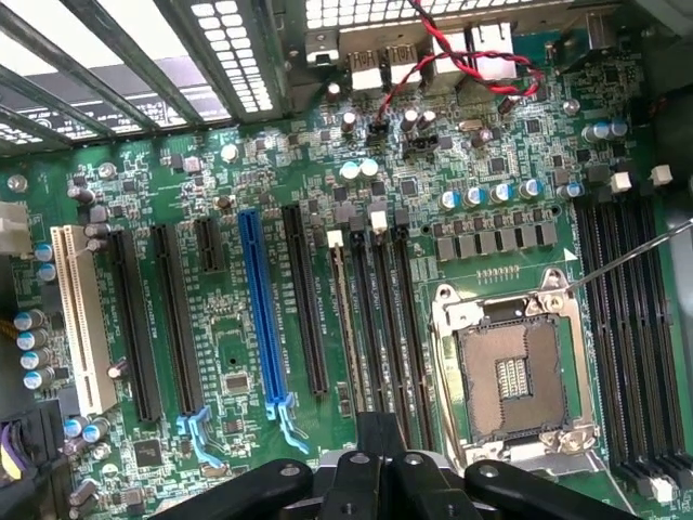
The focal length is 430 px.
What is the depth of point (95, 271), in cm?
20.3
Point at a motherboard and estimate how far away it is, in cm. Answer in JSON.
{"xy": [246, 287], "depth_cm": 20.9}
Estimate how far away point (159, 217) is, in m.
0.206
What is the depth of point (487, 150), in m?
0.213
